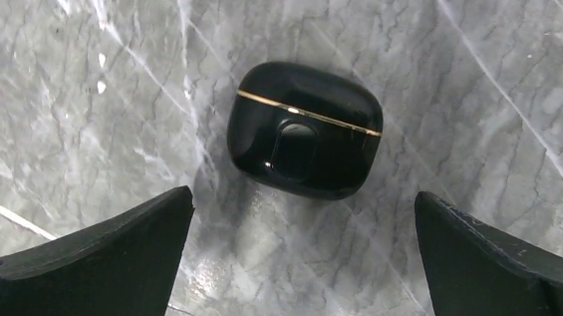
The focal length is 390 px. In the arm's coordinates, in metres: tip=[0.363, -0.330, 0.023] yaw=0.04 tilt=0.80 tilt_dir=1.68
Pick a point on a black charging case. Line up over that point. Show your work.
Black charging case: at (306, 127)
Where the gripper would land: (304, 196)
Error right in the image: about 0.003 m
Error up in the image: about 0.028 m
Image right, in the arm's axes = (cos(yaw), sin(yaw)) = (cos(0.04), sin(0.04)) = (0.999, 0.040)
Image up, in the arm's axes = (-sin(yaw), cos(yaw)) = (-0.040, 0.999)
Move = error right * image right + error up * image up = 0.003 * (0.999, 0.040) + 0.028 * (-0.040, 0.999) = (0.002, 0.028) m
Target = tip + move = (0.363, -0.330) + (0.002, 0.028) = (0.365, -0.302) m
Length of the move = sqrt(0.002^2 + 0.028^2) = 0.028 m
Already lined up (within 0.02 m)? 0.028 >= 0.02, so no
